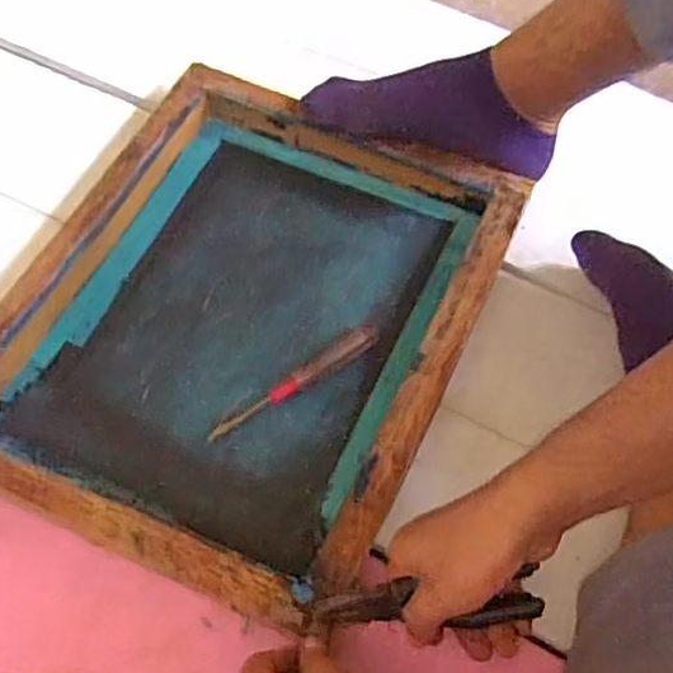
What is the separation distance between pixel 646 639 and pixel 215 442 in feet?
1.100

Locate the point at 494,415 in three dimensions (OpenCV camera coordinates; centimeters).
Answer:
(12.7, 6.5, 59.8)

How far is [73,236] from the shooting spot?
647 millimetres

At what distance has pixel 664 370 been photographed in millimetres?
392

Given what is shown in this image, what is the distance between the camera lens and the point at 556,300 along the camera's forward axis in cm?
66.8

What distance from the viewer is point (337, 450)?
586mm

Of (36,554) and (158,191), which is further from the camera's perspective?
(158,191)

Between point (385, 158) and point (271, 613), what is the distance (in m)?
0.427

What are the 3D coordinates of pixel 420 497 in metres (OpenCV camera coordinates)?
(0.066, 0.126, 0.571)

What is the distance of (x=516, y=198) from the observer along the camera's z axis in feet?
2.229

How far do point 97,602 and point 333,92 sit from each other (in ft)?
1.600

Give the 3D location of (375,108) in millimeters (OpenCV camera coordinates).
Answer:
(35, -204, 703)

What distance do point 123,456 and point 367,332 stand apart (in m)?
0.221

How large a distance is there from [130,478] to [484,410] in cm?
28.4

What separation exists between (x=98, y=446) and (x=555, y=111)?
47.9cm

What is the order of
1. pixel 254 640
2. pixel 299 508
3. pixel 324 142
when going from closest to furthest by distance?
pixel 254 640 < pixel 299 508 < pixel 324 142

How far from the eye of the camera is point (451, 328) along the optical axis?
61.0 cm

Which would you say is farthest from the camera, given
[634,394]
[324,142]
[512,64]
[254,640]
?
[324,142]

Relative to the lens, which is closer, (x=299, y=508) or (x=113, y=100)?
(x=299, y=508)

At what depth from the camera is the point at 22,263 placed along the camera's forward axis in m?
0.652

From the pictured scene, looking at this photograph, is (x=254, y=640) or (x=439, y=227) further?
(x=439, y=227)

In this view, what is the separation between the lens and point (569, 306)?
66.6 centimetres

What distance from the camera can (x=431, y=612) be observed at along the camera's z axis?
43.8 centimetres
